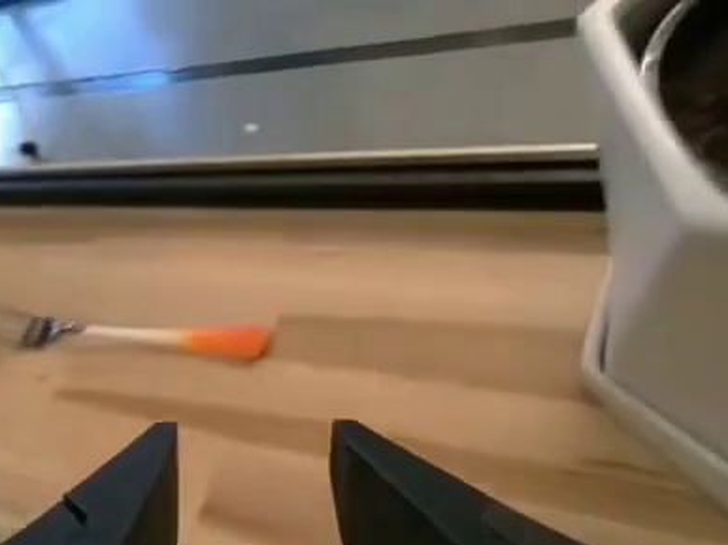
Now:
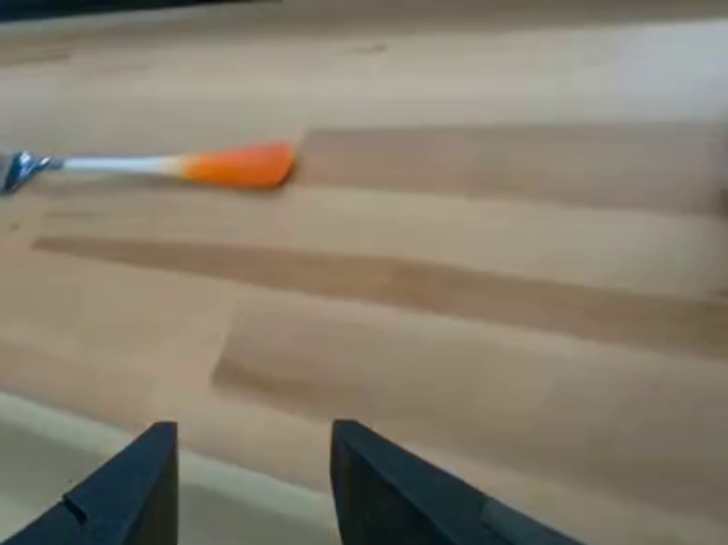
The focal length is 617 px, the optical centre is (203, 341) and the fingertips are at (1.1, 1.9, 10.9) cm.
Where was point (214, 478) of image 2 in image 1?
out of view
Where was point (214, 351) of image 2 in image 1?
[200, 492]
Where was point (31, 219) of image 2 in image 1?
[55, 373]
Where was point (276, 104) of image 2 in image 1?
[256, 292]
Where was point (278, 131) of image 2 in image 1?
[257, 314]
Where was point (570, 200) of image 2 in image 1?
[474, 384]
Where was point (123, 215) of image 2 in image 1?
[130, 375]
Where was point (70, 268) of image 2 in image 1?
[85, 416]
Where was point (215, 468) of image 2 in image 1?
out of view
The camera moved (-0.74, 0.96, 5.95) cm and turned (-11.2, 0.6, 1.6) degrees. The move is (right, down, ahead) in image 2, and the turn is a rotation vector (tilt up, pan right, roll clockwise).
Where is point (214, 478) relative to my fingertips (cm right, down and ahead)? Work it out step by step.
Match in image 1: out of view, so can't triangulate
Depth by eye ≈ 18.7 cm
Right of the camera = (x - centre x) × depth / focal length = (214 - 203) × 18.7 / 617 = 0.3 cm
Down from the camera = (y - centre y) × depth / focal length = (478 - 341) × 18.7 / 617 = 4.2 cm
From the fingertips = (right, down, depth) - fingertips = (0.3, 4.2, 18.7) - (1.1, 1.9, 10.9) = (-0.8, 2.3, 7.8) cm
Between the fingers? no
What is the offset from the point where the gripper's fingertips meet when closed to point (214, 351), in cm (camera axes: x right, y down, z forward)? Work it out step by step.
Match in image 1: (200, 492)
Lens distortion: small
Without the rotation = (200, 492) rotated by (11.2, -0.6, -1.6) degrees = (196, 369)
Disparity in x = 196 - 214 = -18 px
Pixels from centre = 196 - 203 = -7 px
Depth = (focal length × move right - pixels from centre × move ahead) / disparity = (617 × (-0.74) - (-7) × 5.95) / (-18) = (-456.58 - (-41.65)) / (-18) = -414.93 / (-18) = 23.1 cm
Right of the camera = (x - centre x) × depth / focal length = (214 - 203) × 23.1 / 617 = 0.4 cm
Down from the camera = (y - centre y) × depth / focal length = (351 - 341) × 23.1 / 617 = 0.4 cm
From the fingertips = (right, down, depth) - fingertips = (0.4, 0.4, 23.1) - (1.1, 1.9, 10.9) = (-0.7, -1.5, 12.2) cm
Between the fingers? no
